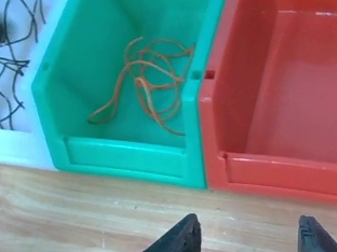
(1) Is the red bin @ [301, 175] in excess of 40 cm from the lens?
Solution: No
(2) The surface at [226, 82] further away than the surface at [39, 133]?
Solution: No
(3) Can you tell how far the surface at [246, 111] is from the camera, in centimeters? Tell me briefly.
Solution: Relative to the camera, the surface at [246, 111] sits at a depth of 33.4 cm.
